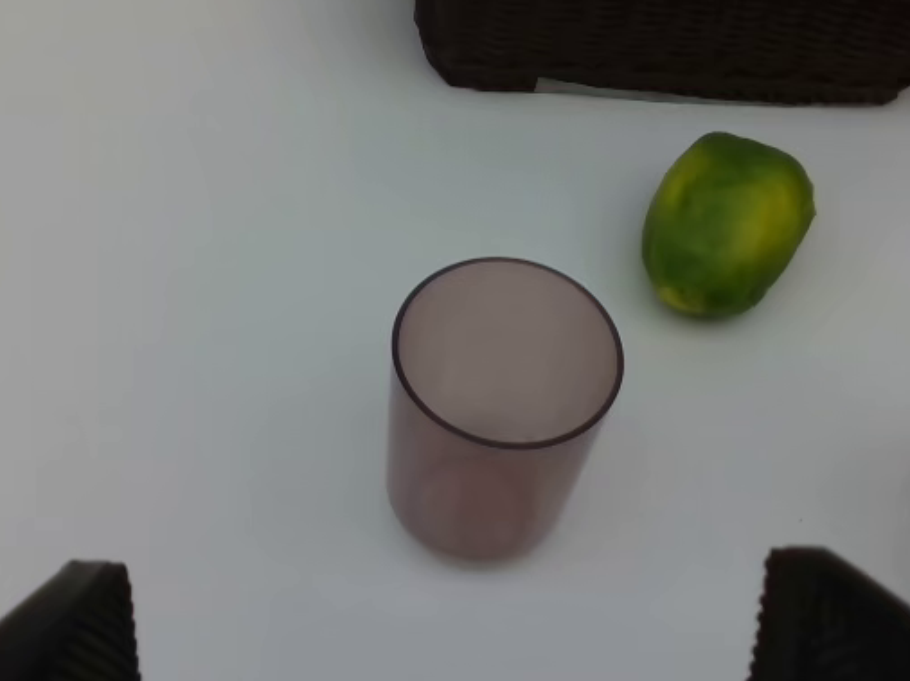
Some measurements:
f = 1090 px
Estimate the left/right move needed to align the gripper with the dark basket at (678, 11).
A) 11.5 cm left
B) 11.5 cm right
B)
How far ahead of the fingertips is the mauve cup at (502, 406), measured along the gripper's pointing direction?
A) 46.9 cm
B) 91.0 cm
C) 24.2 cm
C)
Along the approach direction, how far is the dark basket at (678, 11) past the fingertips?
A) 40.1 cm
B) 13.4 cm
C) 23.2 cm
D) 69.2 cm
A)
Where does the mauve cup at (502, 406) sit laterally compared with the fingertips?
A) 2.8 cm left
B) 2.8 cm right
B)
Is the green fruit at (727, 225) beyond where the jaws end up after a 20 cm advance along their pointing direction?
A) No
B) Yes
B)
